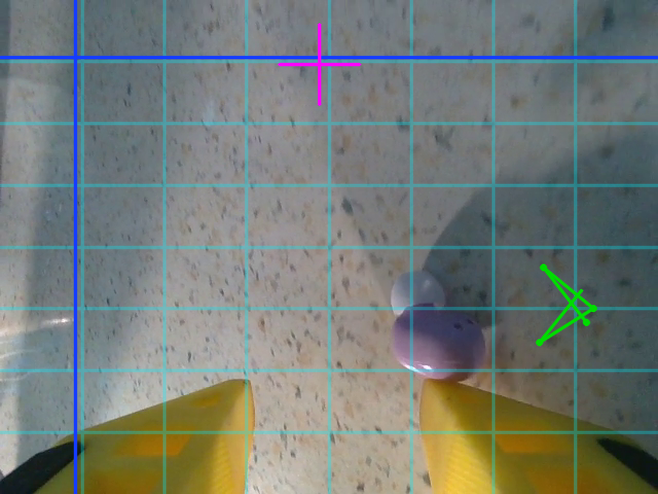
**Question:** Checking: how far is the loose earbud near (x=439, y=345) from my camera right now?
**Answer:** 8.5 centimeters.

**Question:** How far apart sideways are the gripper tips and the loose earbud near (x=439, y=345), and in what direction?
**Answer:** 2.2 centimeters to the right.

